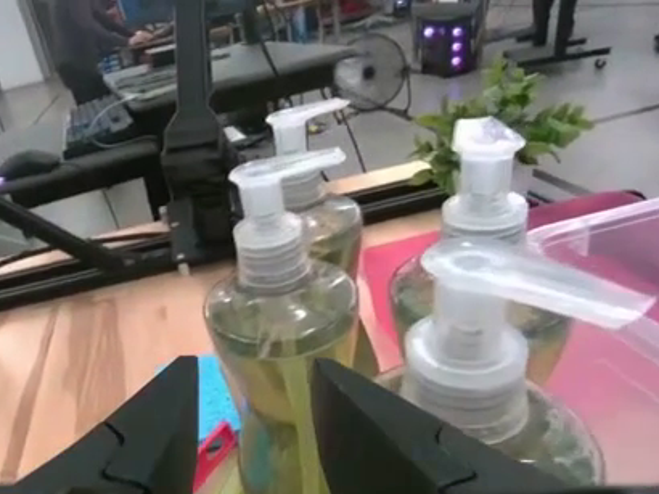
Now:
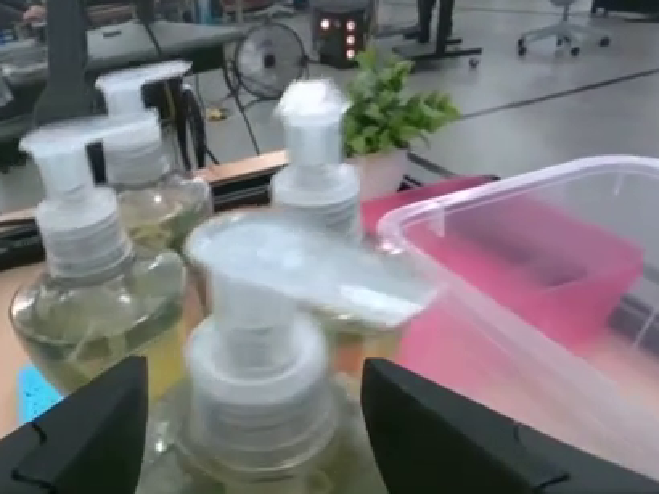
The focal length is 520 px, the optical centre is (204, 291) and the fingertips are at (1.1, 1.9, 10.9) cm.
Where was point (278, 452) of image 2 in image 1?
[483, 432]
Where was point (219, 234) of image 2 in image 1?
[445, 255]
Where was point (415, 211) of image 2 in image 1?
[558, 230]
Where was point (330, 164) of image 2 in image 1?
[501, 193]
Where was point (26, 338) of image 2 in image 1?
[220, 337]
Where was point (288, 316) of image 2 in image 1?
[499, 322]
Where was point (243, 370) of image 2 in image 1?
[459, 362]
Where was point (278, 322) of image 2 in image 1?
[491, 326]
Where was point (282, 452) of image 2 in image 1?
[486, 432]
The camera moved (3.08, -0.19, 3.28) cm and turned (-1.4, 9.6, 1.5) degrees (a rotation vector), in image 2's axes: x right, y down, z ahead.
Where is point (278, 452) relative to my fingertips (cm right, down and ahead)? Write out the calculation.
Match in image 1: (483, 432)
Lens distortion: small
Corrected for the turn = (483, 432) rotated by (1.4, -9.6, -1.5) degrees = (381, 403)
Disparity in x = 381 - 278 = 103 px
Pixels from centre = 381 - 204 = 177 px
Depth = (focal length · move right - pixels from centre · move ahead) / disparity = (520 · 3.08 - 177 · 3.28) / 103 = (1601.6 - 580.56) / 103 = 1021.04 / 103 = 9.9 cm
Right of the camera = (x - centre x) · depth / focal length = (278 - 204) · 9.9 / 520 = 1.4 cm
Down from the camera = (y - centre y) · depth / focal length = (452 - 291) · 9.9 / 520 = 3.1 cm
Offset = (right, down, depth) - fingertips = (1.4, 3.1, 9.9) - (1.1, 1.9, 10.9) = (0.3, 1.2, -1.0) cm
Would the fingertips close on that exact spot? yes
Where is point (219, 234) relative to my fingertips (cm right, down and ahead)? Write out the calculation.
Match in image 1: (445, 255)
Lens distortion: small
Corrected for the turn = (445, 255) rotated by (1.4, -9.6, -1.5) degrees = (345, 240)
Disparity in x = 345 - 219 = 126 px
Pixels from centre = 345 - 204 = 141 px
Depth = (focal length · move right - pixels from centre · move ahead) / disparity = (520 · 3.08 - 141 · 3.28) / 126 = (1601.6 - 462.48) / 126 = 1139.12 / 126 = 9.0 cm
Right of the camera = (x - centre x) · depth / focal length = (219 - 204) · 9.0 / 520 = 0.3 cm
Down from the camera = (y - centre y) · depth / focal length = (234 - 291) · 9.0 / 520 = -1.0 cm
Offset = (right, down, depth) - fingertips = (0.3, -1.0, 9.0) - (1.1, 1.9, 10.9) = (-0.8, -2.9, -1.9) cm
Would the fingertips close on that exact spot? no
